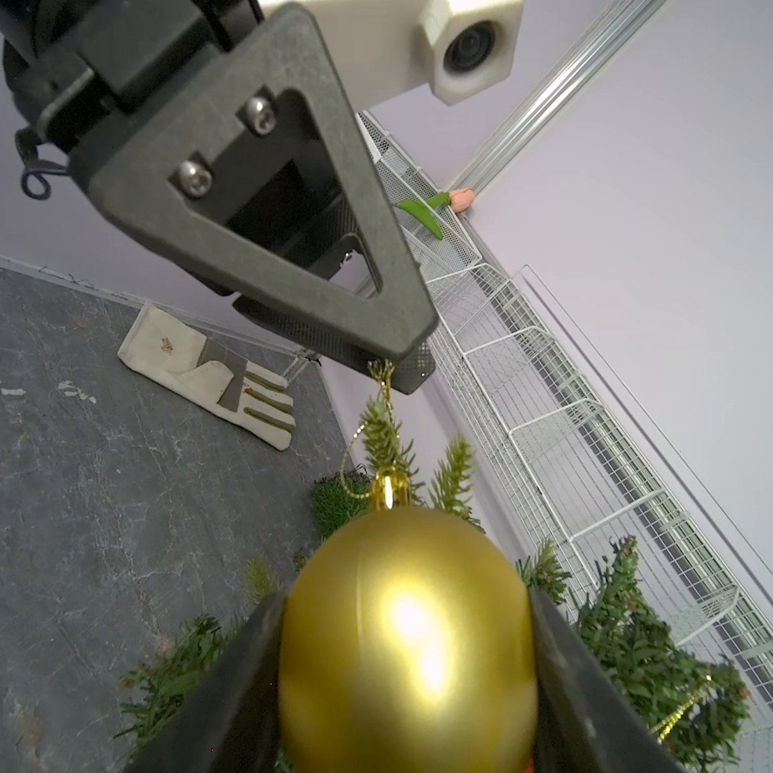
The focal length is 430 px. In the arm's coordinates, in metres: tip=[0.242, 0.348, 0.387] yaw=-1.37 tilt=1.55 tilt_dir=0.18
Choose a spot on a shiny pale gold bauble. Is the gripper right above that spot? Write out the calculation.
Shiny pale gold bauble: pixel (405, 650)
Spot straight below the gripper: (401, 622)
Error right in the image ≈ -0.013 m
Error up in the image ≈ -0.018 m
Image right, in the arm's axes = (cos(yaw), sin(yaw)) = (cos(-1.37), sin(-1.37)) = (0.199, -0.980)
Image up, in the arm's axes = (-sin(yaw), cos(yaw)) = (0.980, 0.199)
Move = error right * image right + error up * image up = -0.013 * (0.199, -0.980) + (-0.018) * (0.980, 0.199) = (-0.020, 0.009) m
Goal = tip + move = (0.242, 0.348) + (-0.020, 0.009) = (0.222, 0.357) m
Length of the move = sqrt((-0.020)^2 + 0.009^2) = 0.022 m
Lined up (within 0.02 m)? 0.022 >= 0.02, so no
